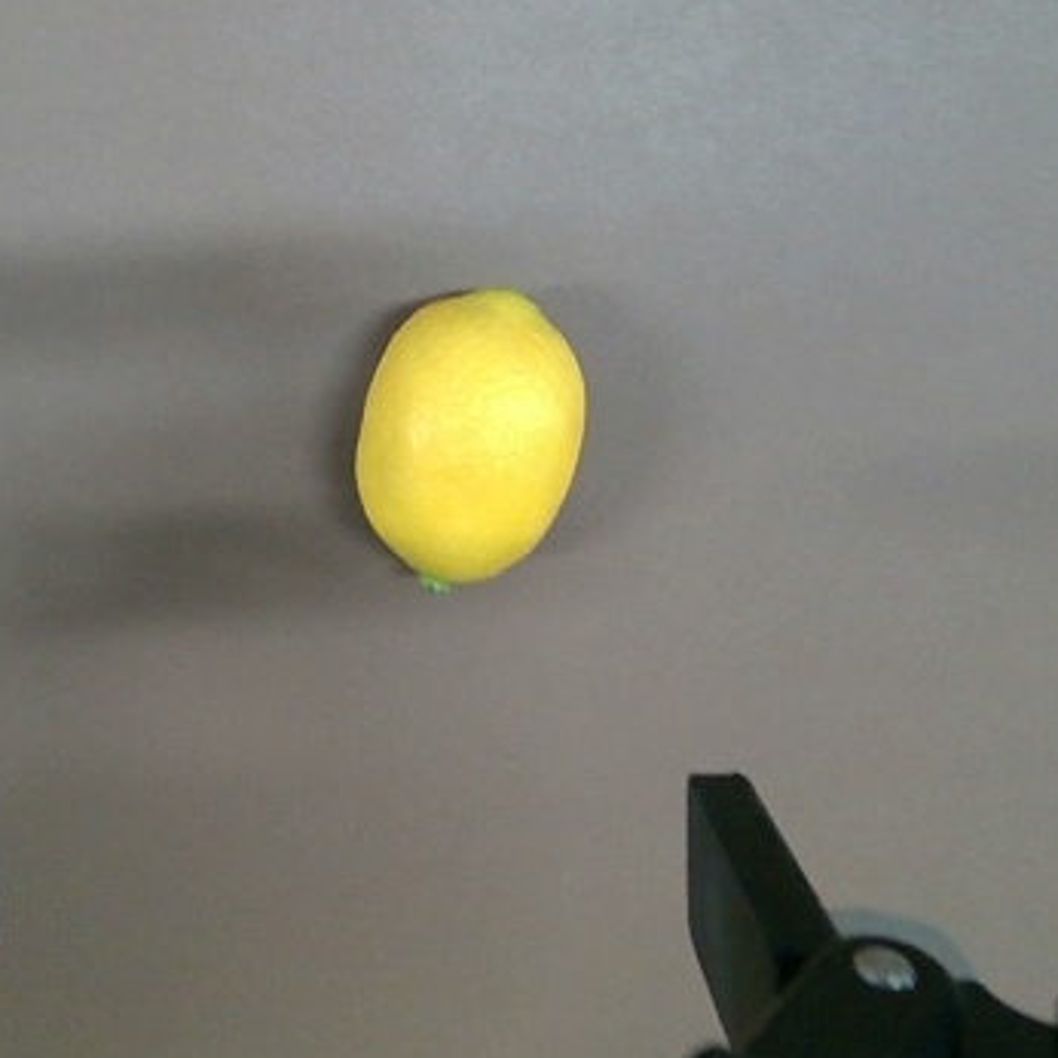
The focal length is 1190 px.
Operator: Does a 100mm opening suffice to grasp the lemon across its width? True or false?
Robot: true
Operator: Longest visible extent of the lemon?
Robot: 87mm
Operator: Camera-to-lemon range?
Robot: 315mm
